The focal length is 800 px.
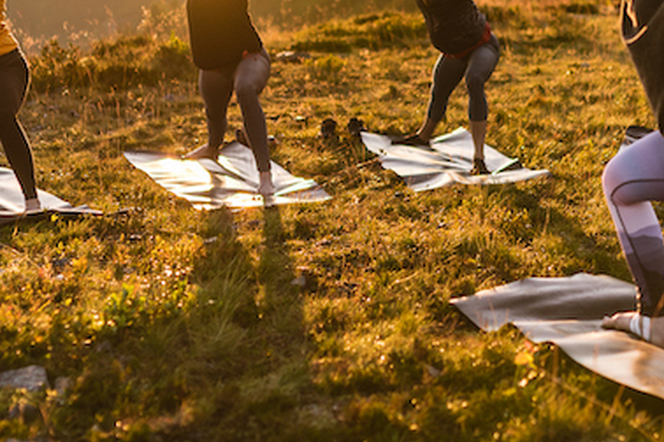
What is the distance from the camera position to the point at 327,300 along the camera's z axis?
530 centimetres

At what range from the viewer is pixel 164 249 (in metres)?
6.24

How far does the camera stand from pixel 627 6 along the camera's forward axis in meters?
3.75

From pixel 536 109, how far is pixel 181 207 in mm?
5312

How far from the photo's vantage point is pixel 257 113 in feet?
25.6

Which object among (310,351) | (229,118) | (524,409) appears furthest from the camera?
(229,118)

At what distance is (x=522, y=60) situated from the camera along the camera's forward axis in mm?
14571

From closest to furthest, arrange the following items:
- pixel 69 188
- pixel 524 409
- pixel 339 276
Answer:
pixel 524 409
pixel 339 276
pixel 69 188

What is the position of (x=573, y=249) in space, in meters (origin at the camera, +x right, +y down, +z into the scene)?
(1.87, 0.23, 6.07)

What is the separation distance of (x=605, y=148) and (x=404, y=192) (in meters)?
2.54

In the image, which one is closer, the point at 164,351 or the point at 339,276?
the point at 164,351

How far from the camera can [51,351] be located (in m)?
4.76

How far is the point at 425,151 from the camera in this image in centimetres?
899

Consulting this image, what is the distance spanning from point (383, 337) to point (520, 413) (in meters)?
1.10

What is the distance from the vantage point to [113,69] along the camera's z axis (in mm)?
13641

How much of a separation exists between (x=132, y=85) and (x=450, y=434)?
437 inches

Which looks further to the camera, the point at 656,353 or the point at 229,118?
the point at 229,118

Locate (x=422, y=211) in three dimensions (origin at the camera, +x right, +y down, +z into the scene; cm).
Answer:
(82, -9, 714)

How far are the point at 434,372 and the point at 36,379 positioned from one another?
81.6 inches

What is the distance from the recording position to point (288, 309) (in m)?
5.24

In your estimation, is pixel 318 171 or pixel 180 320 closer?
pixel 180 320

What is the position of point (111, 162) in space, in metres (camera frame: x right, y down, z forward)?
(-2.44, -0.69, 9.37)

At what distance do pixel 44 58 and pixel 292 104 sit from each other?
14.8 ft
